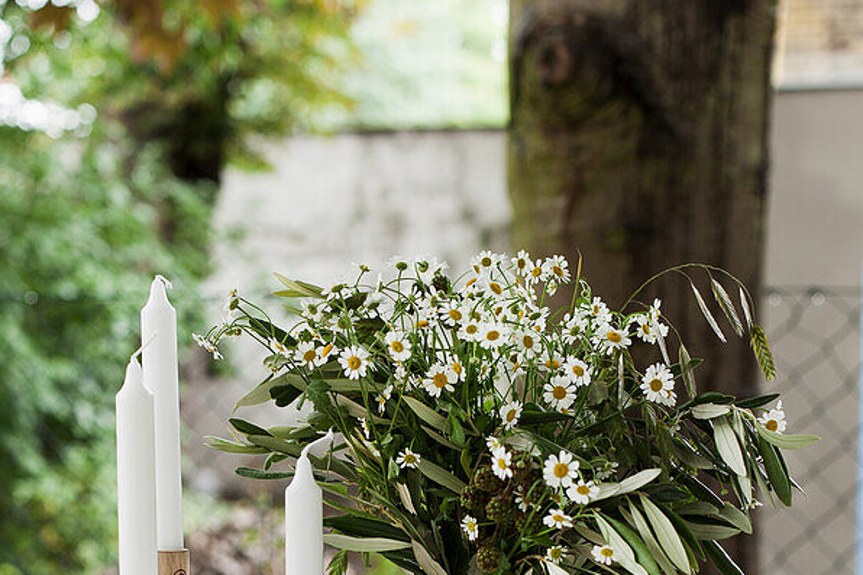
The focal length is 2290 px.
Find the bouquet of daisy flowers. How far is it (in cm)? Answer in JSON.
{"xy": [513, 438], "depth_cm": 122.3}
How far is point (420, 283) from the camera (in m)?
1.29
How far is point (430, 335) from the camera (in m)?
1.27
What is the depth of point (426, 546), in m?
1.27
